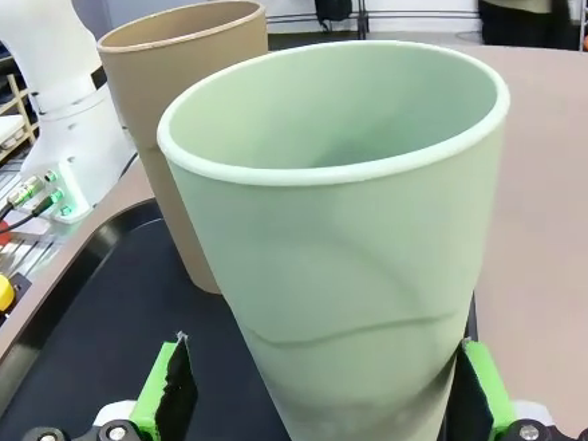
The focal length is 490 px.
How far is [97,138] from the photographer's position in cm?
60.5

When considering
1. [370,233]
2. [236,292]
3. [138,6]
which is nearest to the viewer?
[370,233]

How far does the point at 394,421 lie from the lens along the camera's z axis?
12.9 centimetres

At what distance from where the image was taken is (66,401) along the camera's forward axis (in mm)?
237

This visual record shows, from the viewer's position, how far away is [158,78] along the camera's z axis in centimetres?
19.8

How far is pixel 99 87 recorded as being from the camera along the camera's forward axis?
1.947 feet

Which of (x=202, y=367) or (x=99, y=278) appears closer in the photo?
(x=202, y=367)

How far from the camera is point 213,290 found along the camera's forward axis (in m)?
0.291

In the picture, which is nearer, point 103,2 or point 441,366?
point 441,366

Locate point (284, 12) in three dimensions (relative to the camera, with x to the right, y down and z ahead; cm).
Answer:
(-9.0, -176.3, 386.3)

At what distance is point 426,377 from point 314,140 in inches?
3.24

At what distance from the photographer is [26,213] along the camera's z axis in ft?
1.981

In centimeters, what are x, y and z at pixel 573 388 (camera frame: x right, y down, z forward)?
(13.9, 8.4, 20.3)

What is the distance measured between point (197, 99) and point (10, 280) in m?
0.540

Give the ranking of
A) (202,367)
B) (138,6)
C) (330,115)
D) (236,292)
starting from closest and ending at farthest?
(236,292)
(330,115)
(202,367)
(138,6)

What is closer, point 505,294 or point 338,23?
point 505,294

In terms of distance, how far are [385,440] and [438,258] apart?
0.257 ft

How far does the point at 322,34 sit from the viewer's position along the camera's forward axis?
12.628 ft

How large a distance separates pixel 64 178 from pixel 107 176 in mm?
61

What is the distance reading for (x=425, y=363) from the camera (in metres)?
0.112

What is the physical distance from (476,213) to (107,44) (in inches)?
8.14

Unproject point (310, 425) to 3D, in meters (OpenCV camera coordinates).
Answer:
(0.004, 0.062, 0.138)
